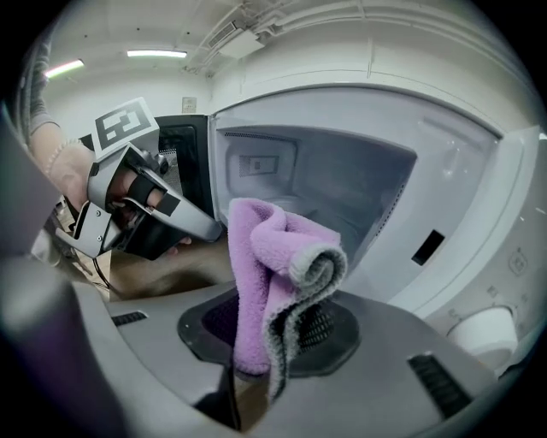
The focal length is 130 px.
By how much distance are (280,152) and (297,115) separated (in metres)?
0.30

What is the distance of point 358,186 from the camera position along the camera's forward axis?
0.927 ft

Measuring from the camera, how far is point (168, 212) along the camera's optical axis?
9.7 cm

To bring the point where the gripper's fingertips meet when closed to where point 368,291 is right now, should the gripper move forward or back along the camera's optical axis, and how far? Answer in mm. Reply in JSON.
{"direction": "back", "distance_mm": 20}

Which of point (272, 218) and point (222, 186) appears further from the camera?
point (222, 186)

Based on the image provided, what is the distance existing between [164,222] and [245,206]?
0.08 metres

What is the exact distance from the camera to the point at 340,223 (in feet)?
1.03

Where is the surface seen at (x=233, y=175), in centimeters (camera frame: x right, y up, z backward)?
(-10.1, 10.4, -30.8)

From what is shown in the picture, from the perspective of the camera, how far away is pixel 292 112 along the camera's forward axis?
0.09 metres

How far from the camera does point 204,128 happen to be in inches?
7.79

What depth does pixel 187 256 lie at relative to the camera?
23.2cm

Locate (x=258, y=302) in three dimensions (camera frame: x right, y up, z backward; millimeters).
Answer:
(-10, -54, -73)

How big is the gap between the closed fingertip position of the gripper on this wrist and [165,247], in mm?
126

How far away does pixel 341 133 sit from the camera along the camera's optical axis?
2.93 inches

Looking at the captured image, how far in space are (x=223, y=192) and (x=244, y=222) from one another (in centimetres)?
21.6

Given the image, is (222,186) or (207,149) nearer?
(207,149)

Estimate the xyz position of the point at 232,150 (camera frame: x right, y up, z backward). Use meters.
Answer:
(-0.091, 0.149, -0.260)

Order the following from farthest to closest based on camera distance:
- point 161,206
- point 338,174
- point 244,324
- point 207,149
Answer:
point 338,174 > point 207,149 > point 161,206 > point 244,324

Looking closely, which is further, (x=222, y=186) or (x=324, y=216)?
(x=324, y=216)

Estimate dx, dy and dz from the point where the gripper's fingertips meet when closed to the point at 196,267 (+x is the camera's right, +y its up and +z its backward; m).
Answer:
(-0.140, -0.041, -0.108)

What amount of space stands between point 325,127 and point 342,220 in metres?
0.31

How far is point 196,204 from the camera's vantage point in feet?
0.88

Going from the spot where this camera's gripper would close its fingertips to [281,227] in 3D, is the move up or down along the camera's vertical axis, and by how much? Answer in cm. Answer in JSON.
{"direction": "up", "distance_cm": 4.6}

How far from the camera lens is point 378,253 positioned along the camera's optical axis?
7.8 cm

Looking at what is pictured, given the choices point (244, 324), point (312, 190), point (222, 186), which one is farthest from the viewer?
point (312, 190)

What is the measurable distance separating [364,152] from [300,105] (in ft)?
0.81

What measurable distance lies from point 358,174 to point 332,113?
264 millimetres
